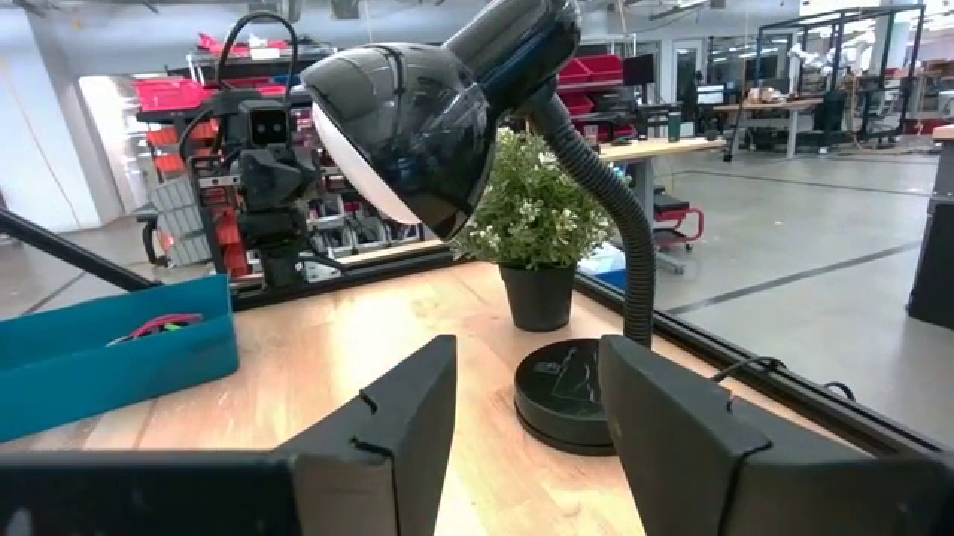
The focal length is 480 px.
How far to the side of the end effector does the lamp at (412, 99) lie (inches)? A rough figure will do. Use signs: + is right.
-2
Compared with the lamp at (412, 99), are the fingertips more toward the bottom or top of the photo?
bottom
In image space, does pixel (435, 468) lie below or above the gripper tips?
below
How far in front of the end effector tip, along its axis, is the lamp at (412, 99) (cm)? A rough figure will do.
18
